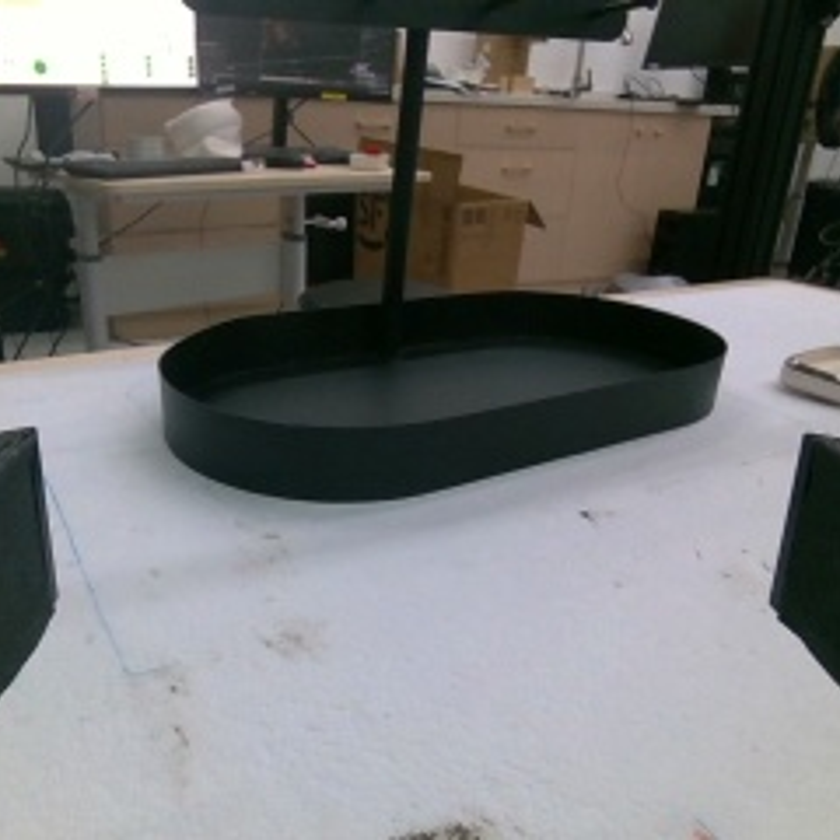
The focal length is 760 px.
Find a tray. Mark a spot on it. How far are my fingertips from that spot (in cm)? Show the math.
Where the fingertips would meet: at (401, 470), depth ≈ 11.4 cm
Tray: at (530, 376), depth ≈ 42.0 cm
Forward = object depth − fingertip depth = 42.0 − 11.4 = 30.6 cm
Right of the fingertips ≈ 9.7 cm
Down from the fingertips ≈ -3.2 cm
Straight-line distance = √(forward² + right² + down²) = √(30.6² + 9.7² + (-3.2)²) = 32.3 cm
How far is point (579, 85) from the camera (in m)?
3.066
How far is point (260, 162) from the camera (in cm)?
174.5
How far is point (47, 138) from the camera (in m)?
1.693
